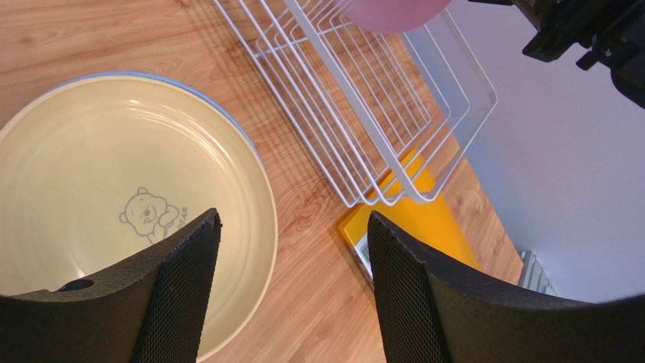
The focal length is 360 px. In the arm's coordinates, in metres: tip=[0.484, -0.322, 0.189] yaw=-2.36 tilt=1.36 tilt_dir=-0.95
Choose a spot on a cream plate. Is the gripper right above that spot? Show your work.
Cream plate: at (93, 178)
Where the gripper would land: (160, 272)
Gap right in the picture: about -0.061 m
Gap up in the picture: about 0.061 m
Picture right, in the arm's axes = (cos(yaw), sin(yaw)) = (cos(-2.36), sin(-2.36)) = (-0.710, -0.704)
Picture up, in the arm's axes = (-sin(yaw), cos(yaw)) = (0.704, -0.710)
Move = gap right * picture right + gap up * picture up = -0.061 * (-0.710, -0.704) + 0.061 * (0.704, -0.710) = (0.086, 0.000) m
New position = tip + move = (0.484, -0.322) + (0.086, 0.000) = (0.570, -0.322) m
Distance to move = sqrt(0.086^2 + 0.000^2) = 0.086 m
Lined up (within 0.02 m)? 0.086 >= 0.02, so no
